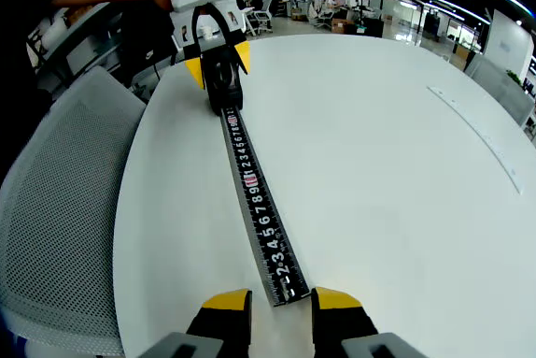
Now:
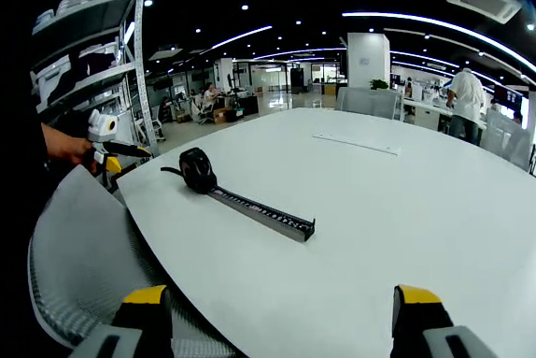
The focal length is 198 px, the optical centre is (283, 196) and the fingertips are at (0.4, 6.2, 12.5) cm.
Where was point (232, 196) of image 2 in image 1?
[241, 138]
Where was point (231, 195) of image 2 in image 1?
[240, 135]
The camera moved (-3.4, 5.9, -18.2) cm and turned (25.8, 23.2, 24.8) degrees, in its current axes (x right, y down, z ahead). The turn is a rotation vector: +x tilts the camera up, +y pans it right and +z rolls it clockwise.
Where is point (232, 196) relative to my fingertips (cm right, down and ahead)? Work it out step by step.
In image 1: (241, 138)
Lens distortion: small
Corrected for the turn = (241, 138) rotated by (-25.8, -23.2, -24.8) degrees = (140, 273)
Parallax in x = 140 − 232 = -92 px
Pixels from centre = 140 − 283 = -143 px
Depth = (focal length × move right − pixels from centre × move ahead) ÷ parallax = (198 × (-3.4) − (-143) × (-18.2)) ÷ (-92) = (-673.2 − 2602.6) ÷ (-92) = -3275.8 ÷ (-92) = 35.6 cm
Right of the camera ≈ -9.4 cm
Down from the camera ≈ 0.0 cm
From the fingertips = (right, down, depth) − fingertips = (-9.4, 0.0, 35.6) − (0.4, 6.2, 12.5) = (-9.8, -6.2, 23.1) cm
Between the fingers? no
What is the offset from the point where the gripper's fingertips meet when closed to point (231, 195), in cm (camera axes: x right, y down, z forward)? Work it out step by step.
In image 1: (240, 135)
Lens distortion: small
Corrected for the turn = (240, 135) rotated by (-25.8, -23.2, -24.8) degrees = (138, 270)
Parallax in x = 138 − 231 = -93 px
Pixels from centre = 138 − 283 = -145 px
Depth = (focal length × move right − pixels from centre × move ahead) ÷ parallax = (198 × (-3.4) − (-145) × (-18.2)) ÷ (-93) = (-673.2 − 2639) ÷ (-93) = -3312.2 ÷ (-93) = 35.6 cm
Right of the camera ≈ -9.8 cm
Down from the camera ≈ -0.1 cm
From the fingertips = (right, down, depth) − fingertips = (-9.8, -0.1, 35.6) − (0.4, 6.2, 12.5) = (-10.2, -6.3, 23.1) cm
Between the fingers? no
